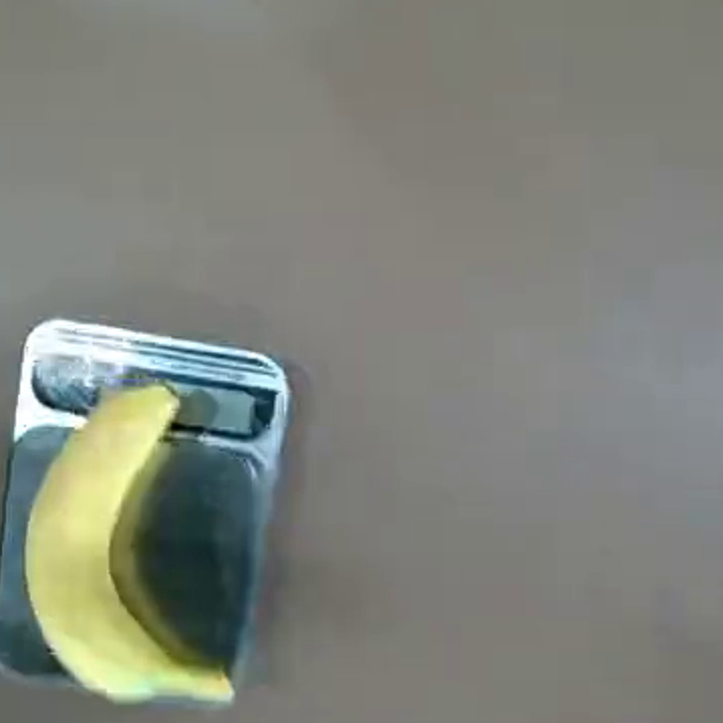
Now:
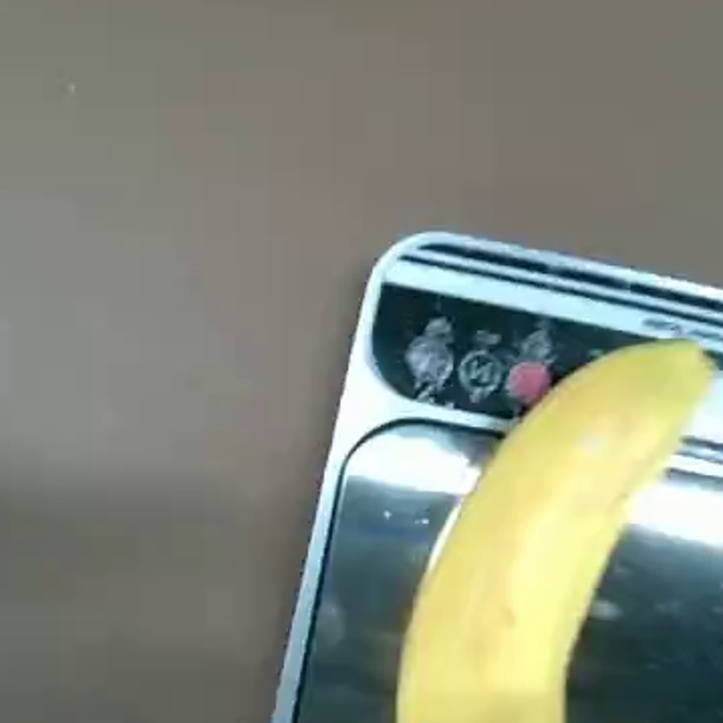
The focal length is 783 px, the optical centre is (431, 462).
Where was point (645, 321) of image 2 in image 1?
[172, 365]
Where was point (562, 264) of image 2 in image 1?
[131, 337]
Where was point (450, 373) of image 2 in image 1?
[67, 396]
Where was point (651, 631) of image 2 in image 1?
[179, 525]
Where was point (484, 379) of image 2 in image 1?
[85, 399]
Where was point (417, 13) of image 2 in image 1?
[55, 178]
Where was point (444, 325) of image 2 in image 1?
[63, 370]
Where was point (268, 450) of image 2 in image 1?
out of view
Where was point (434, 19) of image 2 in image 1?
[65, 182]
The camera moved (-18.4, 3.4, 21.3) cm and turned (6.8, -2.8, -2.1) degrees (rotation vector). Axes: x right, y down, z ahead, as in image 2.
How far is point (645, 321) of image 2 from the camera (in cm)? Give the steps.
Same point in image 1: (172, 365)
Lens distortion: small
With the camera's turn undone = (172, 365) rotated by (-6.8, 2.8, 2.1) degrees = (218, 451)
Shift in x = 218 − 645 = -427 px
Pixels from centre = 218 − 431 = -213 px
Depth = (focal length × move right − pixels from centre × move ahead) / shift = (783 × (-18.4) − (-213) × 21.3) / (-427) = (-14407.2 − (-4536.9)) / (-427) = -9870.3 / (-427) = 23.1 cm
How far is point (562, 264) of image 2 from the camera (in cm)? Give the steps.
Same point in image 1: (131, 337)
Lens distortion: small
With the camera's turn undone = (131, 337) rotated by (-6.8, 2.8, 2.1) degrees = (180, 422)
Shift in x = 180 − 562 = -382 px
Pixels from centre = 180 − 431 = -251 px
Depth = (focal length × move right − pixels from centre × move ahead) / shift = (783 × (-18.4) − (-251) × 21.3) / (-382) = (-14407.2 − (-5346.3)) / (-382) = -9060.9 / (-382) = 23.7 cm
